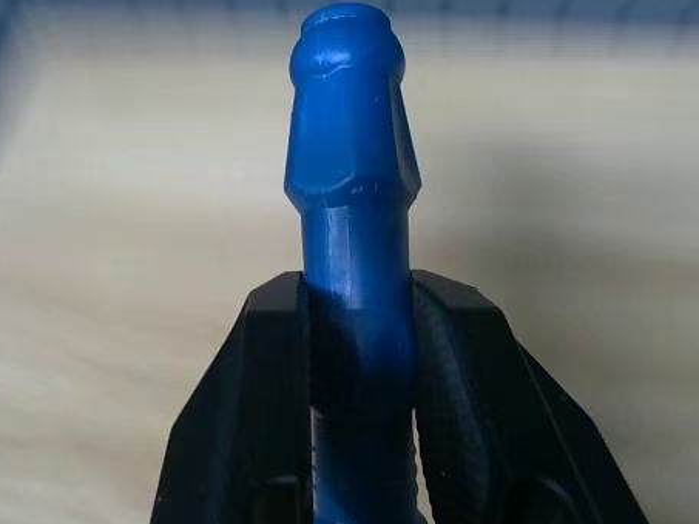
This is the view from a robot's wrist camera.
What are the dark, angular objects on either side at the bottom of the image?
Gripper fingers
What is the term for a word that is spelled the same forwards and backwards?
A palindrome
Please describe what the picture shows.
A glossy blue object with a rounded, flared end is positioned between two black gripper fingers above a pale, blurred surface.
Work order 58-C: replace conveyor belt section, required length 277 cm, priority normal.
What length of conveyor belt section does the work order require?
The work order requires a conveyor belt section of 277 cm.
Range to the blue handle seen at 354,216 (metres)? Number only.
0.090
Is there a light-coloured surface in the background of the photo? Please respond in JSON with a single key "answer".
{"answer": "yes"}
Which object lies further away from the lens, point 565,14 or point 324,202?
point 565,14
